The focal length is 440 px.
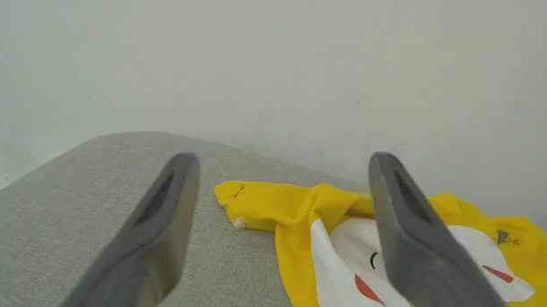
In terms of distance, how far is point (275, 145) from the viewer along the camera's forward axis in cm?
62.0

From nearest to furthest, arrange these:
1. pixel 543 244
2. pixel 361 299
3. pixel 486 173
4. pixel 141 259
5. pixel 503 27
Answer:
pixel 141 259 < pixel 361 299 < pixel 543 244 < pixel 503 27 < pixel 486 173

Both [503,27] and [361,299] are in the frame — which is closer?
[361,299]

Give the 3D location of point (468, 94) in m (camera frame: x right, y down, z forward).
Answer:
(0.227, -0.068, 0.498)

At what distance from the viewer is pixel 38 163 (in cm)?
80.0

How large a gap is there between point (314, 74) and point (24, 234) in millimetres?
355

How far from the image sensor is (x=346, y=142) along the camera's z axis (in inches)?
22.86

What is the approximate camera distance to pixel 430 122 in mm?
529

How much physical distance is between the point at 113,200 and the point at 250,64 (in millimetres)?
271

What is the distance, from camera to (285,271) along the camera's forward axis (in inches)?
11.71

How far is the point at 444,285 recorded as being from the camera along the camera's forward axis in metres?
0.072

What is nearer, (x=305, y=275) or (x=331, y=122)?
(x=305, y=275)

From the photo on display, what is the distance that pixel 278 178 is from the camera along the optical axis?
444 mm

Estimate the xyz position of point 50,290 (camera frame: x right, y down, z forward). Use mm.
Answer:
(-137, 84, 288)

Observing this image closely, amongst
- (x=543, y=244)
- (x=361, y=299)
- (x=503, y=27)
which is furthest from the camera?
(x=503, y=27)

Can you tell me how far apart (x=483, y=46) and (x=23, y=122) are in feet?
2.373

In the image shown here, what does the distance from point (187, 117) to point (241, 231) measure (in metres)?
0.333

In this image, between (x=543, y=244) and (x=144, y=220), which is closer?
(x=144, y=220)

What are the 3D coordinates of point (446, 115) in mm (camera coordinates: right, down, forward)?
(208, -45, 519)

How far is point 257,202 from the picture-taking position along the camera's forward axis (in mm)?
332

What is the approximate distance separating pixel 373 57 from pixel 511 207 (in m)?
0.256

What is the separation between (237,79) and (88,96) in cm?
25.8

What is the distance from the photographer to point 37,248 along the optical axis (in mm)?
321
